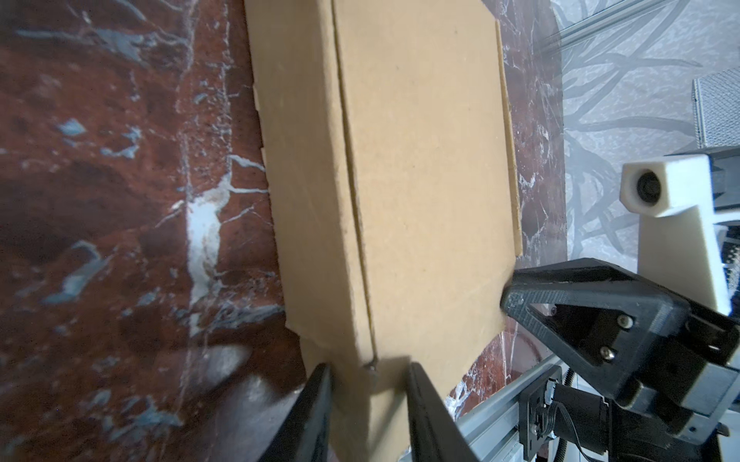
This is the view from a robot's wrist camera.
Input: How far must the arm move sideways so the gripper is aligned with the box at (420, 160) (centimeters)? Digits only. Count right as positive.
Output: +2.2
Input: 9 cm forward along the gripper axis — would that still leave it short of the box at (420, 160)? (Y/N)
Output: N.
Input: Work out whether, in its camera frame, the gripper shifts up or down to point straight at the box at (420, 160).
Output: up
